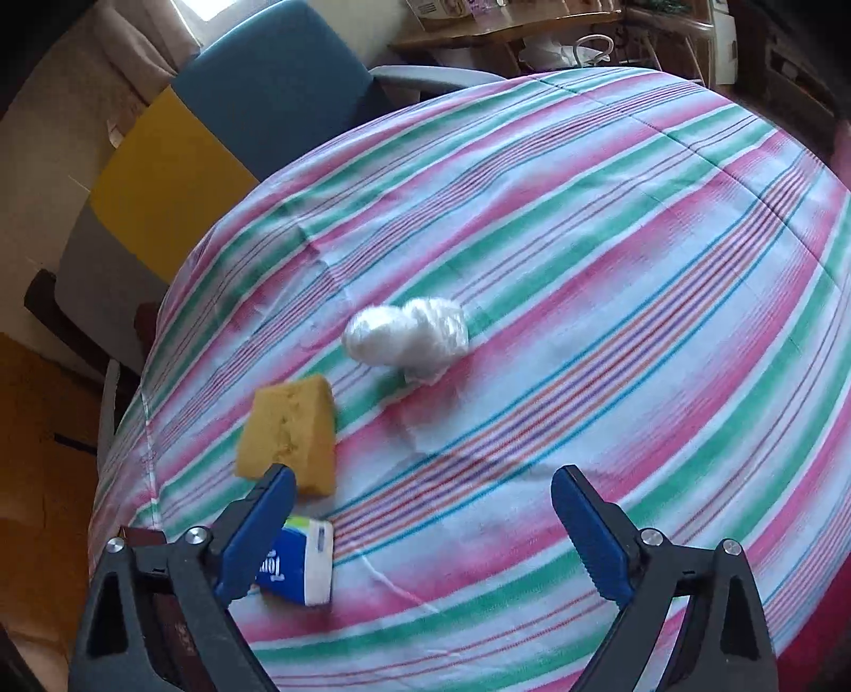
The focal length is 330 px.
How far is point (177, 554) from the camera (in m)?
0.054
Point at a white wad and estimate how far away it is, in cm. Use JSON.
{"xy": [406, 340], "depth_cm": 16.6}
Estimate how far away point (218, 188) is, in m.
0.574
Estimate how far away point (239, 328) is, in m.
0.282
